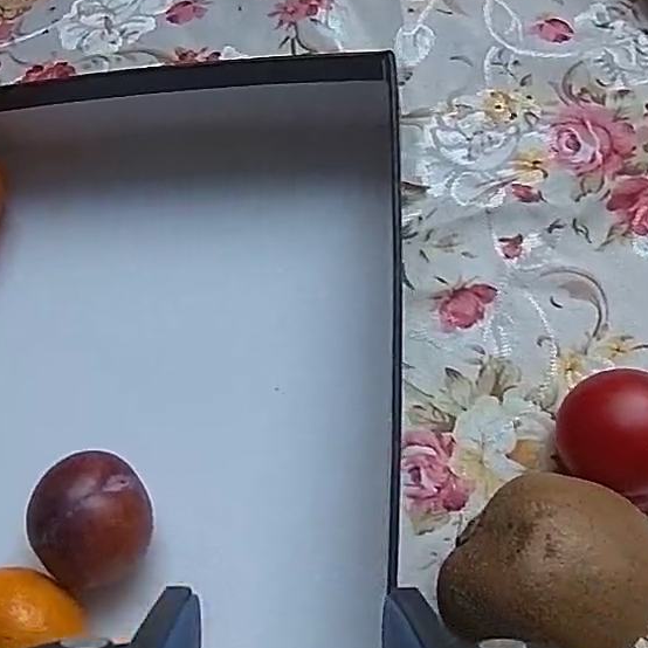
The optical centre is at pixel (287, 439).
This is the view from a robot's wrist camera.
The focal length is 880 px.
What is the position of the plum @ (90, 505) expressed in the camera frame? Axes: x right, y down, z forward. Answer in millimetres. (-53, 29, 224)
Write the position of the kiwi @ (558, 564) relative to the camera as x, y, z, in millimetres, using the axes x right, y down, z forward. (59, 38, 187)
